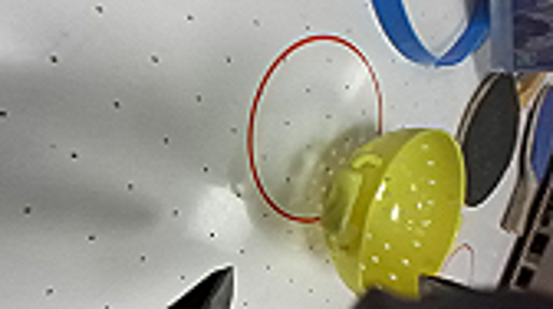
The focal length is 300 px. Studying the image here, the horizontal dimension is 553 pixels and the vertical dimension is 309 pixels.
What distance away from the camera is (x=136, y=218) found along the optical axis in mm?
138

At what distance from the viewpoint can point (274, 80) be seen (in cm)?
16.8

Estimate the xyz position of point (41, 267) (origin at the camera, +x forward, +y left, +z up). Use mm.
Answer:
(120, 94, -46)

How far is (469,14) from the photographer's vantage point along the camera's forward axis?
278 mm

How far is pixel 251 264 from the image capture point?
18.4cm

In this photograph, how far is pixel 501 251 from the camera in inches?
19.41

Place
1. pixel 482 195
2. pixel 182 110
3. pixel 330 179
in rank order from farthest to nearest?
1. pixel 482 195
2. pixel 330 179
3. pixel 182 110

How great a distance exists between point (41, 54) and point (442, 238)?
0.258 meters

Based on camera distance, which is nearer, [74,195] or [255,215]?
[74,195]

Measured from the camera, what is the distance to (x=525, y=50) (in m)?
0.259

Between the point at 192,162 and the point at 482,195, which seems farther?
the point at 482,195

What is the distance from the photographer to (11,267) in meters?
0.114

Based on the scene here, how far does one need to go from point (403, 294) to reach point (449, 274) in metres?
0.228

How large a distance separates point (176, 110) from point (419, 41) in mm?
174

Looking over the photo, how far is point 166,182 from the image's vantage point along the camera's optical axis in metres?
0.143

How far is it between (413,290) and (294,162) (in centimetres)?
12.6

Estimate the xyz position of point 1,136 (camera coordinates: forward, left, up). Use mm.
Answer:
(105, 97, 6)

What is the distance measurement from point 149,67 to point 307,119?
0.317 feet

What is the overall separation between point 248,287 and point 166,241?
6.6 cm

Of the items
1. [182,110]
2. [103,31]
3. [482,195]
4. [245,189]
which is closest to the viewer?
[103,31]

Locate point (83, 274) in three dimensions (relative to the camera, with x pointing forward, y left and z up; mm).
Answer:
(129, 83, -52)

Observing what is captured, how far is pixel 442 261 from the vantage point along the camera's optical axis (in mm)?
217

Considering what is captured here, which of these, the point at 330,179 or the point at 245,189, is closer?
the point at 245,189
